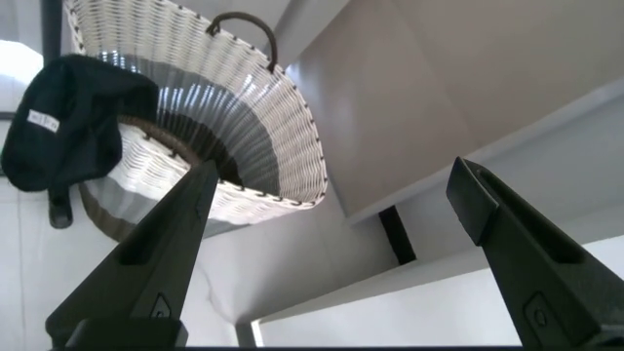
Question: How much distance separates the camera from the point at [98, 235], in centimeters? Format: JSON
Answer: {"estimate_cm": 75.7}

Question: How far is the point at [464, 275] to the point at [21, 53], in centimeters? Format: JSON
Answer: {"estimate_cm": 106.8}

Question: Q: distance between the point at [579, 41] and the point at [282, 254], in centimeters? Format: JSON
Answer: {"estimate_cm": 100.8}

